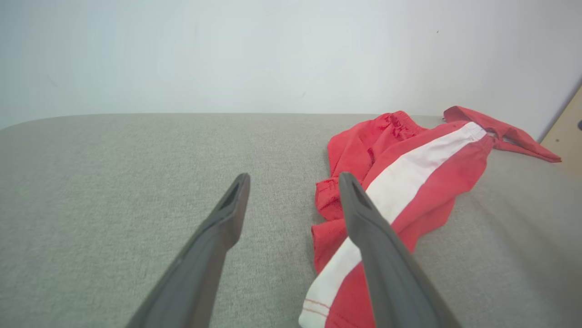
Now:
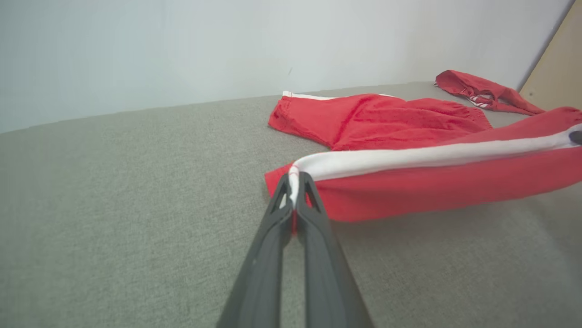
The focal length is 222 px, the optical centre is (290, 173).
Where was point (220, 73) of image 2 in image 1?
[238, 89]
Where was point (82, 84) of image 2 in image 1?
[117, 85]
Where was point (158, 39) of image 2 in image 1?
[187, 55]
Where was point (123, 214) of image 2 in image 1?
[115, 191]
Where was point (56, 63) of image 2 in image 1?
[98, 65]
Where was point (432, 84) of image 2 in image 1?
[440, 118]
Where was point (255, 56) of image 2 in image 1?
[271, 77]
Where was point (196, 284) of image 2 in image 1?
[155, 256]
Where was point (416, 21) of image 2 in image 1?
[431, 58]
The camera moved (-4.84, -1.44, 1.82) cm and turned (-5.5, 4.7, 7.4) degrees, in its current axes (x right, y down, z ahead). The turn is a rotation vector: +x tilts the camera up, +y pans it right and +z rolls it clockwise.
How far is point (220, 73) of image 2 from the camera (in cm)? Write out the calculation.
Same point in image 1: (238, 89)
Lens distortion: small
With the camera's turn undone = (238, 89) rotated by (5.5, -4.7, -7.4) degrees = (203, 70)
Parallax in x = 203 - 220 = -17 px
Pixels from centre = 203 - 290 = -87 px
Depth = (focal length * move right - pixels from centre * move ahead) / parallax = (222 * (-4.84) - (-87) * 1.82) / (-17) = (-1074.48 - (-158.34)) / (-17) = -916.14 / (-17) = 53.9 cm
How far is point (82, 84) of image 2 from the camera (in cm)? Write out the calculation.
Same point in image 1: (117, 85)
Lens distortion: too large to triangulate
Depth by eye ≈ 43.8 cm
